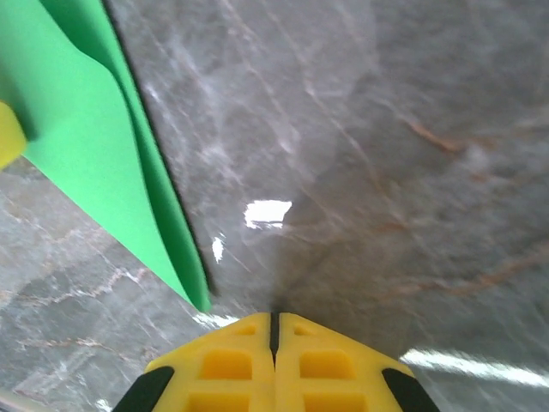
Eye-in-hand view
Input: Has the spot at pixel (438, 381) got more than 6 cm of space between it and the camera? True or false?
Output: True
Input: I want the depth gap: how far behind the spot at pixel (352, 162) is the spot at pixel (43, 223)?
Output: 5.6 cm
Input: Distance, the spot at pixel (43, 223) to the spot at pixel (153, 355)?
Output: 6.5 cm
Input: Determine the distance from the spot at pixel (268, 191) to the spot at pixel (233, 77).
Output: 2.6 cm
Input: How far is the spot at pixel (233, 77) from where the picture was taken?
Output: 7.1 cm
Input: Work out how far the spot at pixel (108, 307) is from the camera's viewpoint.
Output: 12.9 cm
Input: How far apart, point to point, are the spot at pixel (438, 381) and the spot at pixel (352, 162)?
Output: 5.8 cm
